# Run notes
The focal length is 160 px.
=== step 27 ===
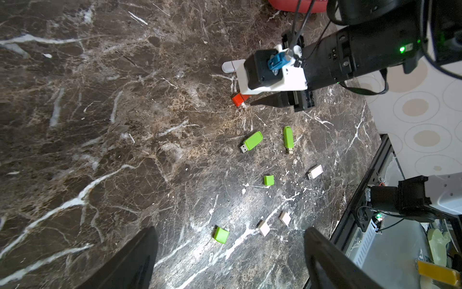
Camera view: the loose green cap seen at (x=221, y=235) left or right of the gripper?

Left.

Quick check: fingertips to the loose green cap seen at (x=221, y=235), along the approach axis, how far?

94mm.

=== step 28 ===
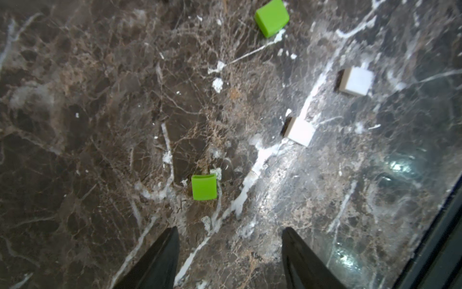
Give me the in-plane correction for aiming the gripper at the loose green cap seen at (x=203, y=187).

Left 19mm, then up 7mm.

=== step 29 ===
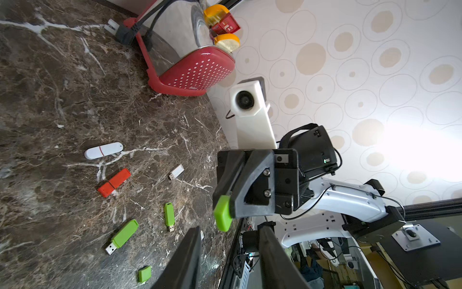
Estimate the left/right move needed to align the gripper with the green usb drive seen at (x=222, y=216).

Left 5mm.

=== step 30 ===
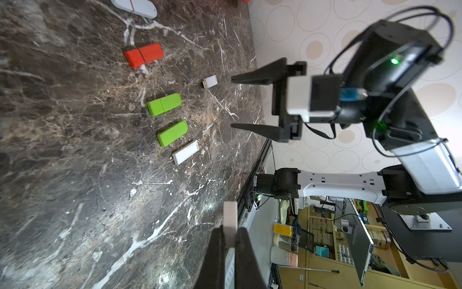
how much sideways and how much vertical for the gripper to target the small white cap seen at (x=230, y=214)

Right 1mm, then up 14mm.

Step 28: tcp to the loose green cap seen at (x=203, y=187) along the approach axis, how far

32mm.

